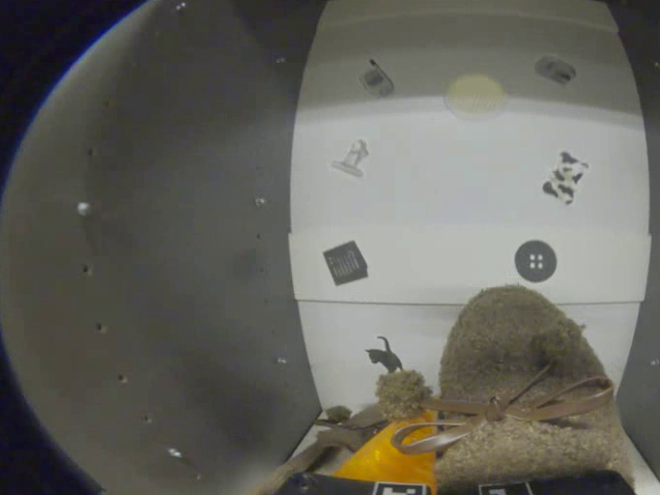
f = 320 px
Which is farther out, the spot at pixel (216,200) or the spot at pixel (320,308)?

the spot at pixel (320,308)

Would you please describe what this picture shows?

A fuzzy brown item tied with a ribbon bow sits near an orange object and a small pompom, in front of a white panel decorated with small pictures and a pale yellow round shape, with a dark grey wall on the left.

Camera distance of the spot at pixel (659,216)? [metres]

0.164 metres

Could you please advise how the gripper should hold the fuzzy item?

Grip its soft body gently, avoiding the ribbon.

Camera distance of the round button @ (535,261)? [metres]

0.231 metres

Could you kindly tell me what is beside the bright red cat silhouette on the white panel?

The cat silhouette is black, not red; a fuzzy pompom is just below it.

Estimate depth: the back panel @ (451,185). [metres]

0.258 metres

